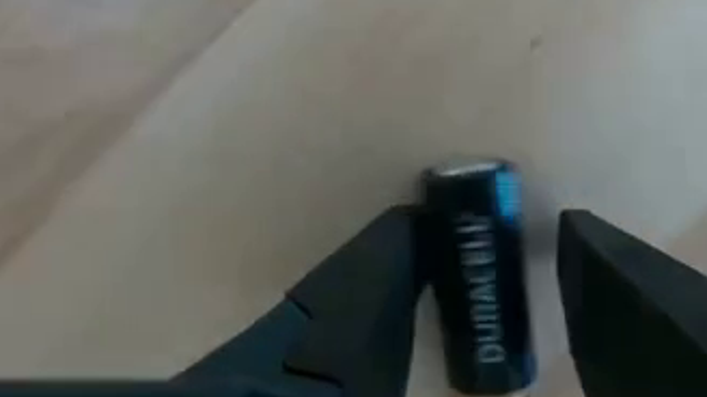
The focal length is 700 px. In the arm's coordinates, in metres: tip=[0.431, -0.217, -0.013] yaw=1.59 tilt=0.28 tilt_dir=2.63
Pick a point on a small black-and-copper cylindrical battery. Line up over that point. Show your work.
Small black-and-copper cylindrical battery: pixel (486, 320)
Where the gripper would land: (480, 250)
Error right in the picture ~ -0.004 m
Error up in the picture ~ -0.003 m
Picture right, in the arm's axes = (cos(yaw), sin(yaw)) = (cos(1.59), sin(1.59)) = (-0.019, 1.000)
Picture up, in the arm's axes = (-sin(yaw), cos(yaw)) = (-1.000, -0.019)
Move = error right * picture right + error up * picture up = -0.004 * (-0.019, 1.000) + (-0.003) * (-1.000, -0.019) = (0.003, -0.004) m
New position = tip + move = (0.431, -0.217) + (0.003, -0.004) = (0.434, -0.221) m
Distance to move = sqrt(0.003**2 + (-0.004)**2) = 0.005 m
Lined up before moving (within 0.02 m)? 0.005 < 0.02, so yes
